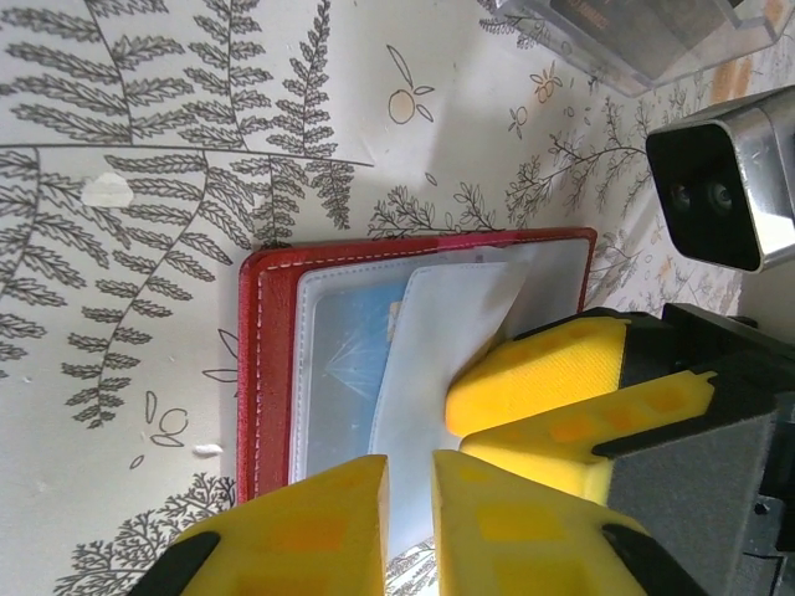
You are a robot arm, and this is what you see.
aligned with the blue credit card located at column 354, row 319 within 43 mm?
yes
Report fingertip-to-red card holder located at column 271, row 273 range. Give it in millimeters. Digits only.
49
How far should the end effector advance along its axis to be level with the blue credit card in millimeters? Digits only.
36
